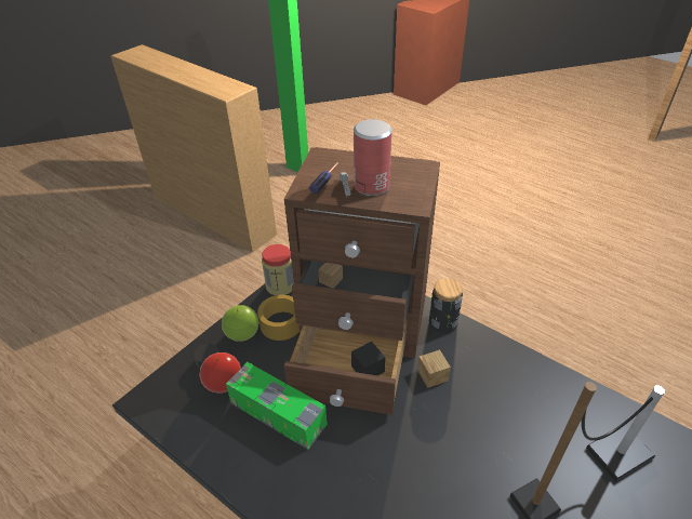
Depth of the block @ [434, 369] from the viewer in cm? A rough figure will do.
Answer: ~113 cm.
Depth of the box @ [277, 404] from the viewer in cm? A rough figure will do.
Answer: ~105 cm.
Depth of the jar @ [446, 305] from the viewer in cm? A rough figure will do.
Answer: ~119 cm.
